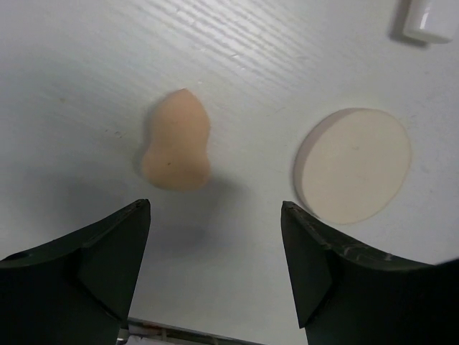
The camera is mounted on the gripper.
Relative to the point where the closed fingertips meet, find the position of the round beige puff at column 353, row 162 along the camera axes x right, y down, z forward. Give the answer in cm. (9.7, -2.6, 5.0)
